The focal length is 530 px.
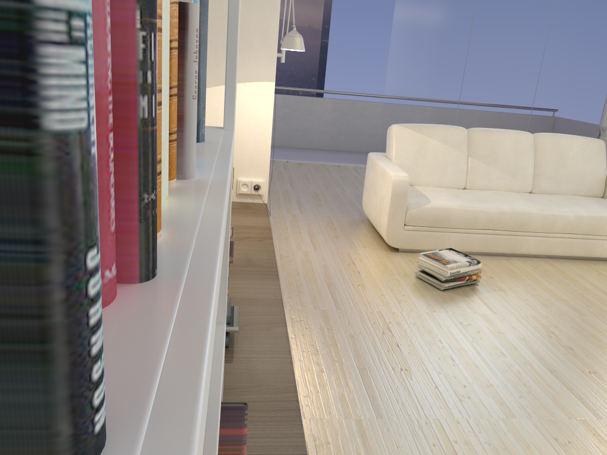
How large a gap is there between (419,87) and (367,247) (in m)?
3.49

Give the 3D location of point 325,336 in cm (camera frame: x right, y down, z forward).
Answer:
(11, 52, 253)

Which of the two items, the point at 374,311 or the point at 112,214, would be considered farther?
the point at 374,311

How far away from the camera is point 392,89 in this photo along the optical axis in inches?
258

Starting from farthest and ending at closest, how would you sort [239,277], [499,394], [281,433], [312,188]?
1. [312,188]
2. [239,277]
3. [499,394]
4. [281,433]

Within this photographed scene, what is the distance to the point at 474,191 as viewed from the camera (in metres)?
4.23

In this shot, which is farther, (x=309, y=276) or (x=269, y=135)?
(x=269, y=135)

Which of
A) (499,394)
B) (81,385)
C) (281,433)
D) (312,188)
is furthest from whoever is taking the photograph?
(312,188)

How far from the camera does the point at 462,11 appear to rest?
6.36m

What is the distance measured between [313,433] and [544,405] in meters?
0.99

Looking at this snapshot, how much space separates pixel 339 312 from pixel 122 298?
2.50m

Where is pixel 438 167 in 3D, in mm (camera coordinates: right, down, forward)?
(1080, -475, 4192)

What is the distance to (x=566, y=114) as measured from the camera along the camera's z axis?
6898 mm

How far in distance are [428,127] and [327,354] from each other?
2467mm

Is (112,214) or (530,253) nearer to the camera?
(112,214)

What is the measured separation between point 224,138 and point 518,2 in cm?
658

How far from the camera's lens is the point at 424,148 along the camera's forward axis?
4181mm

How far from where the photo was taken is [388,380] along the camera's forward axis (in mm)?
2216

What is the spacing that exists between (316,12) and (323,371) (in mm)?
11932

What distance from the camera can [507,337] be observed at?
2.67 metres

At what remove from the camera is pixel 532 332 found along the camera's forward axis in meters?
2.75

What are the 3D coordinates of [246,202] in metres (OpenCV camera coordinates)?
(-0.45, -0.19, 4.10)

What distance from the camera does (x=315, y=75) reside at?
43.4 ft
